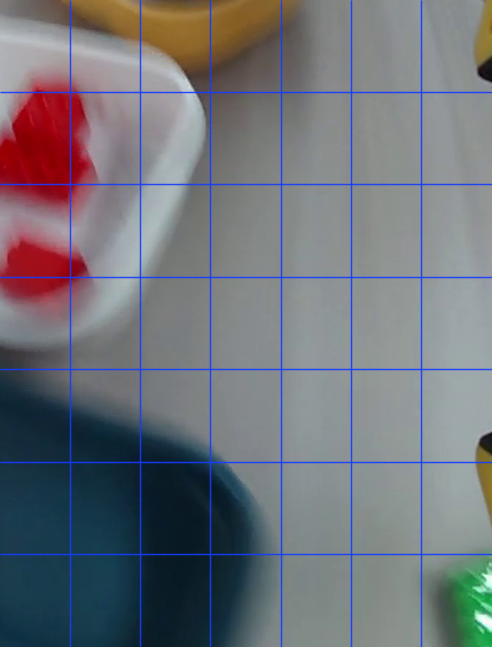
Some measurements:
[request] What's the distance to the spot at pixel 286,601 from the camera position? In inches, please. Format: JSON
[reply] {"value_in": 9.0}
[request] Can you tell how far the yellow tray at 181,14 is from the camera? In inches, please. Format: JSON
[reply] {"value_in": 10.5}
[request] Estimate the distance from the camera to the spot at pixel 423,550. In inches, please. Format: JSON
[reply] {"value_in": 9.4}
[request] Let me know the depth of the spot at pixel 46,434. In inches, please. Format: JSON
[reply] {"value_in": 9.8}
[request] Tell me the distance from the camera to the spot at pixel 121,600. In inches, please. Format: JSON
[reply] {"value_in": 8.8}
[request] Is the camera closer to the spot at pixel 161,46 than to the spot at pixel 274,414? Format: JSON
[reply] {"value": false}
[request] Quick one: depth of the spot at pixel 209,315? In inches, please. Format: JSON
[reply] {"value_in": 10.9}
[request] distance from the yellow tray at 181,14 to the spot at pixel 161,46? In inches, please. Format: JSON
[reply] {"value_in": 1.5}
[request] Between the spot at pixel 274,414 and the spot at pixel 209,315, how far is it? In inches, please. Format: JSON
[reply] {"value_in": 2.4}
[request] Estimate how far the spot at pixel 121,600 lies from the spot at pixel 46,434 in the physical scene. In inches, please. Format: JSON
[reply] {"value_in": 3.6}
